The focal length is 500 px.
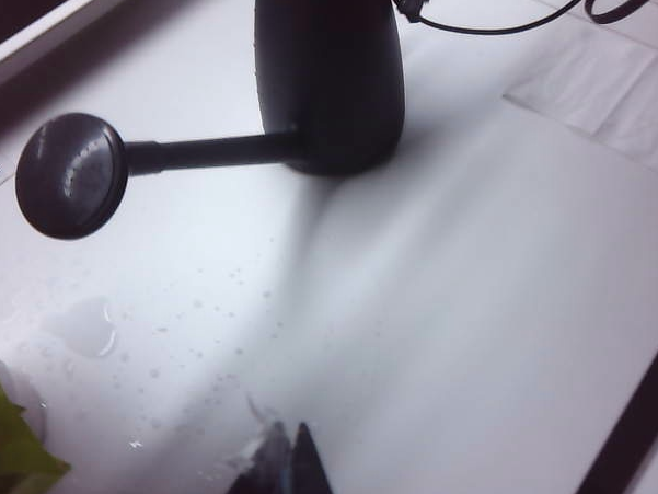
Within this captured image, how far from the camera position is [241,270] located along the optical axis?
42.3 cm

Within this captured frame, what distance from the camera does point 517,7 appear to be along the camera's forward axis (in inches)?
21.55

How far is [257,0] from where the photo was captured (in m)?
0.35

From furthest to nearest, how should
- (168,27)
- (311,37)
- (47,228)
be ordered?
(168,27) > (311,37) > (47,228)

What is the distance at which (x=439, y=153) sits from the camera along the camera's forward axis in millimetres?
462

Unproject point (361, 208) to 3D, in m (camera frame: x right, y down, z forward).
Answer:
(0.029, -0.034, 0.441)

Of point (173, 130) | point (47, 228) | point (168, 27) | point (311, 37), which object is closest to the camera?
point (47, 228)

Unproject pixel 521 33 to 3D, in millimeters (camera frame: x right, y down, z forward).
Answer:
(205, -228, 528)

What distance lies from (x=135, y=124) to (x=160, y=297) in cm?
20.4

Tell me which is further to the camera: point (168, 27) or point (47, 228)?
point (168, 27)

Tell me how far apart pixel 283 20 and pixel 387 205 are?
0.17 metres

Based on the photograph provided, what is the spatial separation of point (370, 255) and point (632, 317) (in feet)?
0.67

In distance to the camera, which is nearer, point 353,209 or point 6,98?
point 353,209

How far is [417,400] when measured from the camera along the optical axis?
358 mm

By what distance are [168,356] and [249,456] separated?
0.331ft

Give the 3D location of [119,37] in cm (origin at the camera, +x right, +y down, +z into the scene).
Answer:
(-24.4, -24.4, 58.5)

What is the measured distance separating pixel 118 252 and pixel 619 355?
411mm

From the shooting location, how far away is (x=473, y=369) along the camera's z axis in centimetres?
36.5

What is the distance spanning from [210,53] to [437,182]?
30.1 cm

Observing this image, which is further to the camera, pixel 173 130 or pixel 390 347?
pixel 173 130

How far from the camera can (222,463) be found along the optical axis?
35.0 cm

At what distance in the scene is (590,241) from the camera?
0.41 meters

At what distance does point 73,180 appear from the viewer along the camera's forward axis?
10.94 inches
